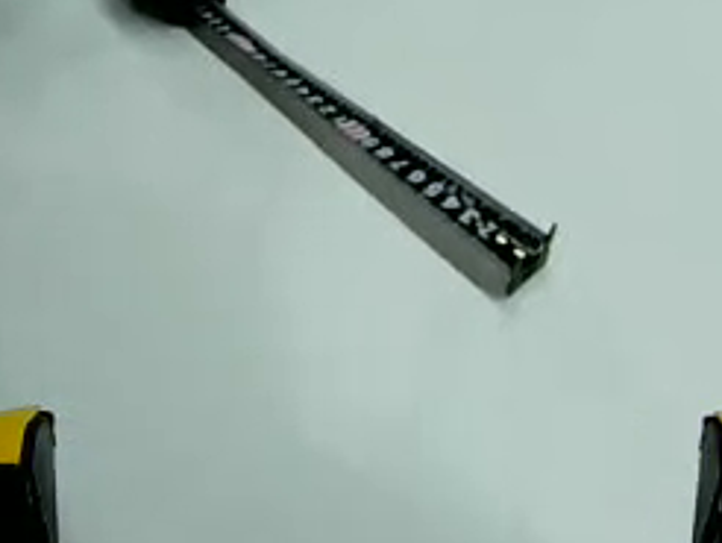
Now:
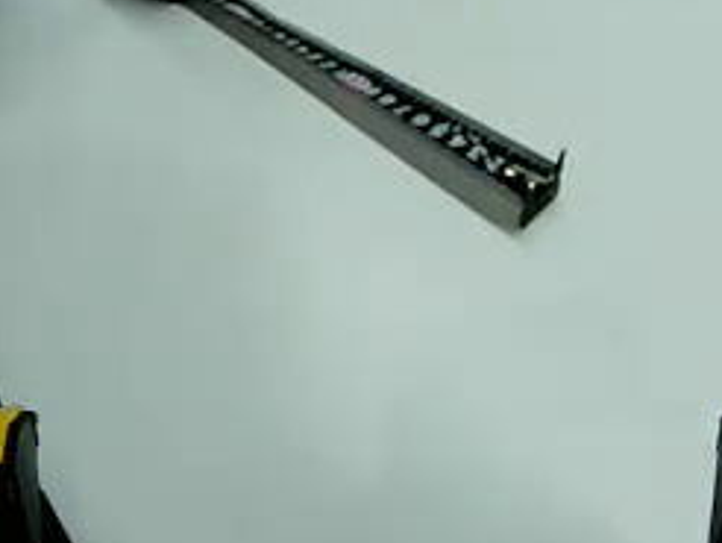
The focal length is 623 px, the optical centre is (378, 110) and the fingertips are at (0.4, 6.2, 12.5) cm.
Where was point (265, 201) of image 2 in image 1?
[257, 247]
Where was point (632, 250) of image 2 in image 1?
[615, 324]
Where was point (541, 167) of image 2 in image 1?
[531, 237]
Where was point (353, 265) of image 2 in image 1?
[340, 321]
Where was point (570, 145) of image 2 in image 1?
[560, 219]
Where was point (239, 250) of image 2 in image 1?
[228, 296]
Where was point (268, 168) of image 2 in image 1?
[263, 210]
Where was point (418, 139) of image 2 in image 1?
[411, 196]
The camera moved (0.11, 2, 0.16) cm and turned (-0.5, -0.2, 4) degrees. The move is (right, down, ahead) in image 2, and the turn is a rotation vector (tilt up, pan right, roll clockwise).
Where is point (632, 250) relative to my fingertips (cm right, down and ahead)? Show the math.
Match in image 1: (615, 324)
Lens distortion: too large to triangulate
Depth: about 20.2 cm
Right of the camera: about 8.9 cm
Down from the camera: about 4.9 cm
From the fingertips = (right, down, depth) - fingertips = (8.9, 4.9, 20.2) - (0.4, 6.2, 12.5) = (8.5, -1.3, 7.7) cm
Would closing now pinch that exact spot? no
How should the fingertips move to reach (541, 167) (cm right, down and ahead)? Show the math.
Match in image 1: (531, 237)
Lens distortion: small
Without the rotation = (531, 237) rotated by (0.5, 0.2, -4) degrees = (541, 220)
Shift in y = 220 - 167 = 53 px
Pixels from centre = 220 - 110 = 110 px
Depth = (focal length * move down - pixels from centre * move ahead) / shift = (623 * 2 - 110 * 0.16) / 53 = (1246 - 17.6) / 53 = 1228.4 / 53 = 23.2 cm
Right of the camera: about 6.2 cm
Down from the camera: about 2.2 cm
From the fingertips = (right, down, depth) - fingertips = (6.2, 2.2, 23.2) - (0.4, 6.2, 12.5) = (5.8, -4.0, 10.7) cm
Would closing now pinch that exact spot? no
